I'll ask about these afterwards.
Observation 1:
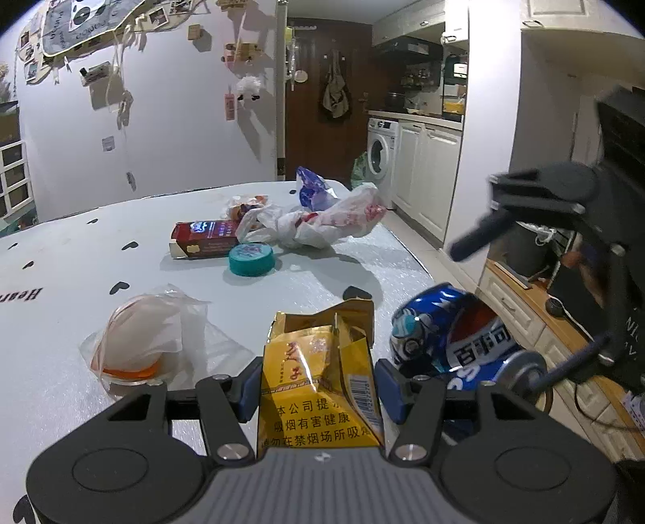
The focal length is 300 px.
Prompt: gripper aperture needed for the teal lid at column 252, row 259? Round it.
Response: around 5 cm

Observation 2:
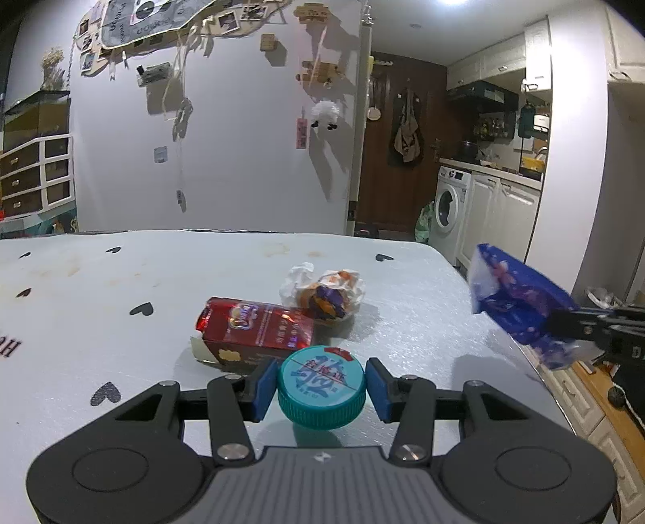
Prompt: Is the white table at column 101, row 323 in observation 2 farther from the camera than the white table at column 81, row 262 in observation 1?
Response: nope

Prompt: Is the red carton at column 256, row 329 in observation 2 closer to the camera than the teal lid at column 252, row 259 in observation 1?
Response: yep

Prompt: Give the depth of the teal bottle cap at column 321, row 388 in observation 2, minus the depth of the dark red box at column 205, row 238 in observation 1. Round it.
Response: -20 cm

